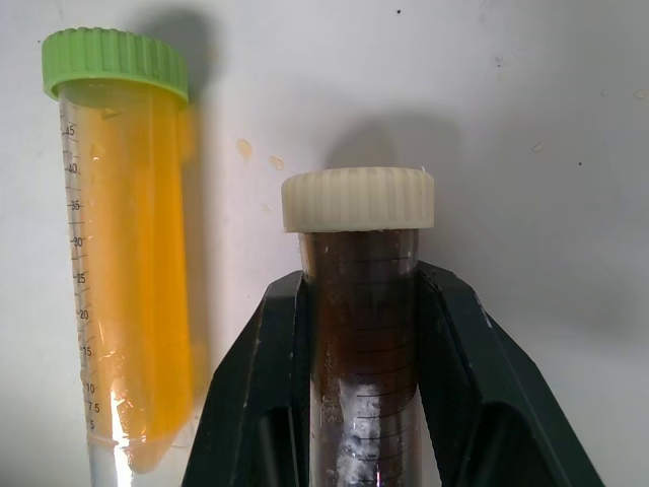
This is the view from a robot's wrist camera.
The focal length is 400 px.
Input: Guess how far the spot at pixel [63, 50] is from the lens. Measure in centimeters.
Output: Approximately 9.3 cm.
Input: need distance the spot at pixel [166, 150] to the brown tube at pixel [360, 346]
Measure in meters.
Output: Estimated: 0.070 m.
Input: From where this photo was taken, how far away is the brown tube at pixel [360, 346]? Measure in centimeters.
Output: About 8.3 cm from the camera.
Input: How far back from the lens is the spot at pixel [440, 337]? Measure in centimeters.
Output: It's roughly 7.3 cm from the lens.
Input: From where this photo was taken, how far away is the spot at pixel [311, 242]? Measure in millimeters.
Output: Somewhere near 86 mm.
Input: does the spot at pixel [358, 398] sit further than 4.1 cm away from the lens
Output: Yes.
